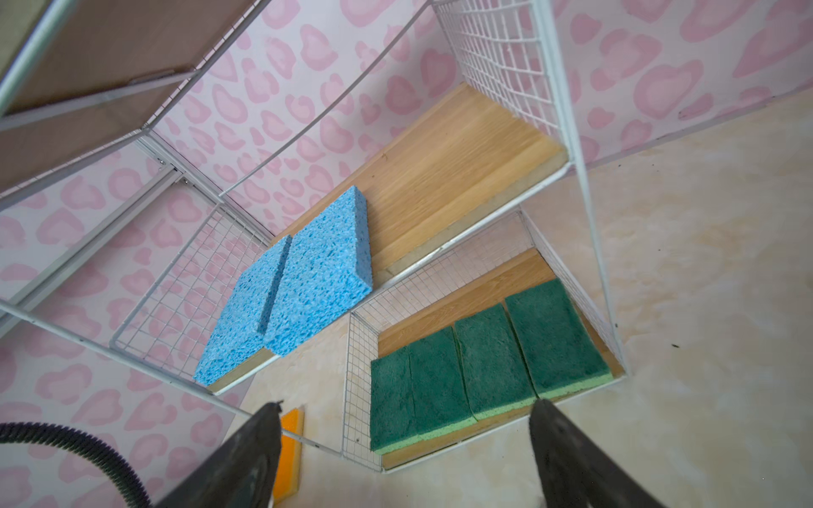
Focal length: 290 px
### Which direction, left or right, do you sweep the blue sponge near (235, 341) to get it farther from the gripper, as the camera sees it?
left

### During a left-to-right gripper sweep in the camera's view, is the green sponge near (568, 367) reached after or before the gripper's present spot?
after

### Suppose the blue sponge near (235, 341) and the green sponge near (568, 367) swapped spots. In the image, which side of the blue sponge near (235, 341) would the green sponge near (568, 367) then be on: left or right?
left

